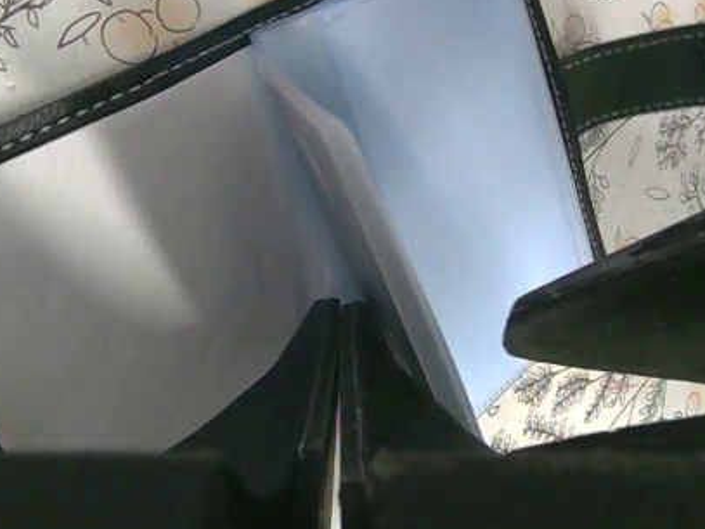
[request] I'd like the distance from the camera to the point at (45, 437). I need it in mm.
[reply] About 122 mm.
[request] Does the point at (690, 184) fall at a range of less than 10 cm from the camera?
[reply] No.
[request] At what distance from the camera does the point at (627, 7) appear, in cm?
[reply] About 20.7 cm.
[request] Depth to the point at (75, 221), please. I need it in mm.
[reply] About 120 mm.
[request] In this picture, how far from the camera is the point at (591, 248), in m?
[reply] About 0.197 m.
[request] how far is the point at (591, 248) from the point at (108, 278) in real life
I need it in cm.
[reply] About 12.7 cm.
